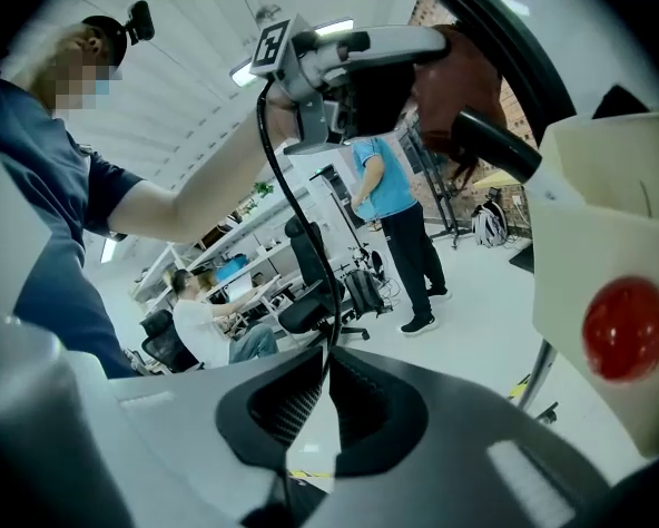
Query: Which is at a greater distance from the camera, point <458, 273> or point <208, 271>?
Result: Point <208, 271>
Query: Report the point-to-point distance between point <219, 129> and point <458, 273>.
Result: 315 cm
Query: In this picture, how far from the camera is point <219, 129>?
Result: 163 cm
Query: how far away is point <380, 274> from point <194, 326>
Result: 175 cm
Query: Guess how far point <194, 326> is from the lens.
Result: 90 cm
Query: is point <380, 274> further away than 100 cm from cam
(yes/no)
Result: Yes
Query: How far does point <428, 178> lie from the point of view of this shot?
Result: 181 cm
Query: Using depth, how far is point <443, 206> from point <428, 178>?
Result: 46 cm
